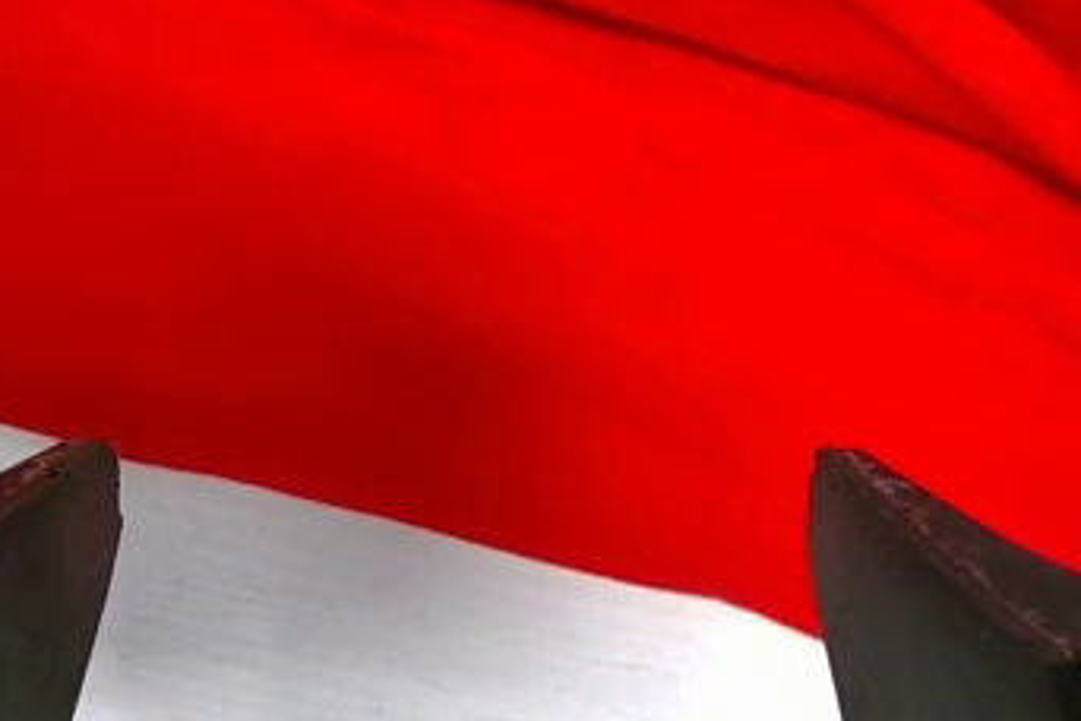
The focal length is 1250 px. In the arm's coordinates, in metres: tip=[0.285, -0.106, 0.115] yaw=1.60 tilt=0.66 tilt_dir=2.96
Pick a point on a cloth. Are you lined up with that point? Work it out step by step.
Cloth: pixel (437, 45)
Where the gripper would land, going straight down: (397, 295)
Gap right in the image ≈ 0.009 m
Gap up in the image ≈ 0.049 m
Image right, in the arm's axes = (cos(yaw), sin(yaw)) = (cos(1.60), sin(1.60)) = (-0.029, 1.000)
Image up, in the arm's axes = (-sin(yaw), cos(yaw)) = (-1.000, -0.029)
Move = gap right · image right + gap up · image up = 0.009 · (-0.029, 1.000) + 0.049 · (-1.000, -0.029) = (-0.049, 0.008) m
New position = tip + move = (0.285, -0.106) + (-0.049, 0.008) = (0.236, -0.098) m
Length of the move = √((-0.049)² + 0.008²) = 0.050 m
Lined up (within 0.02 m)? 0.050 ≥ 0.02, so no
